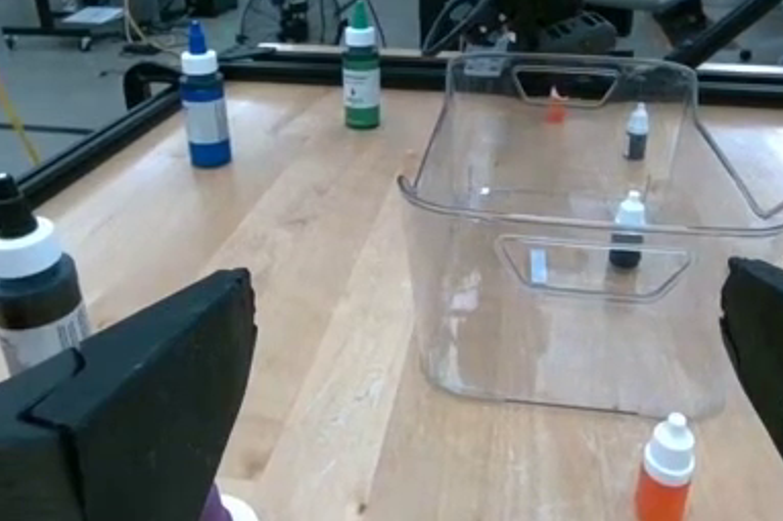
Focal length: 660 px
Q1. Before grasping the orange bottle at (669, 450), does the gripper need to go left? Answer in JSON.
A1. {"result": false}

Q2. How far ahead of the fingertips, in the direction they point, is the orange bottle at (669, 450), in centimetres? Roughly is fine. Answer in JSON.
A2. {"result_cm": 9}

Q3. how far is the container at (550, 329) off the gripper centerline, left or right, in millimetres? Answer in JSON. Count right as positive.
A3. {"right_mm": 43}

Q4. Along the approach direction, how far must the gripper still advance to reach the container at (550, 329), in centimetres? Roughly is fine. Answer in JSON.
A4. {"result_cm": 14}

